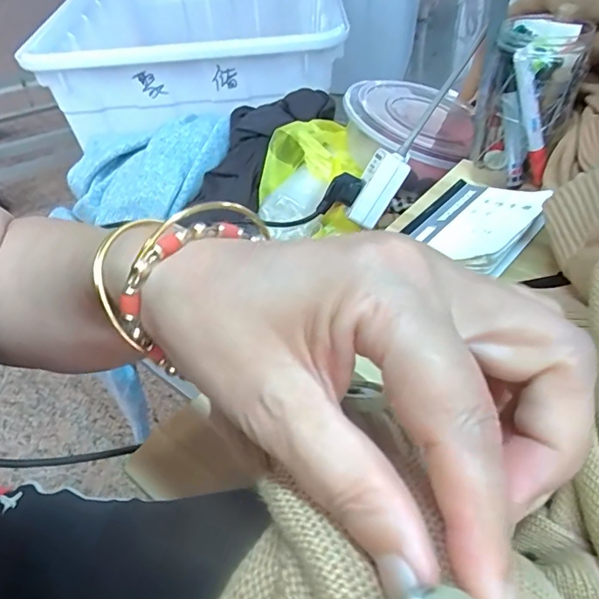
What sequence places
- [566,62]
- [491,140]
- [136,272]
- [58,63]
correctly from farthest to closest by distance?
[58,63] → [491,140] → [566,62] → [136,272]

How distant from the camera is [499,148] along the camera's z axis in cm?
53.2

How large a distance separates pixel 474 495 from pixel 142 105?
4.022ft

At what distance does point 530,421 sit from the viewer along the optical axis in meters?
0.123

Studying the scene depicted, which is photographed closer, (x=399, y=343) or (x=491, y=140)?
(x=399, y=343)

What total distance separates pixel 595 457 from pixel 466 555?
168mm

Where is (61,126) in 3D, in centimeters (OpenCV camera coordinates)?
(-105.9, -77.1, 220.9)

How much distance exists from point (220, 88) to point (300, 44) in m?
0.215

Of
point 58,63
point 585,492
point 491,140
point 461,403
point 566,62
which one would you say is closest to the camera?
point 461,403

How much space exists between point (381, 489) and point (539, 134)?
47.1 centimetres

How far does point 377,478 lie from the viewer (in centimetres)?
11.7

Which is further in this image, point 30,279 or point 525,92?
point 525,92

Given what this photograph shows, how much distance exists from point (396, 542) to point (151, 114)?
1220mm

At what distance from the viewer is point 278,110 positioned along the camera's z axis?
0.789 m

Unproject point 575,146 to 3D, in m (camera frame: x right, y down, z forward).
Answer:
(0.265, -0.147, 0.476)

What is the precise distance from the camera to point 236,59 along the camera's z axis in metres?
1.066

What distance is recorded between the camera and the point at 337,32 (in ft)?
3.403

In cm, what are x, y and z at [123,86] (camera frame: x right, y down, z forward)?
(-39.8, -48.3, 112.2)

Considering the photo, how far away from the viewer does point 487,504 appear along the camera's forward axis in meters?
0.105

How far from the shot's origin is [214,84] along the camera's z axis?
112.1 centimetres

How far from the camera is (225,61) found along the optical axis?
1.066m

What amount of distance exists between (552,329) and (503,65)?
436 millimetres

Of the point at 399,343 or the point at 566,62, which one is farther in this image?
the point at 566,62
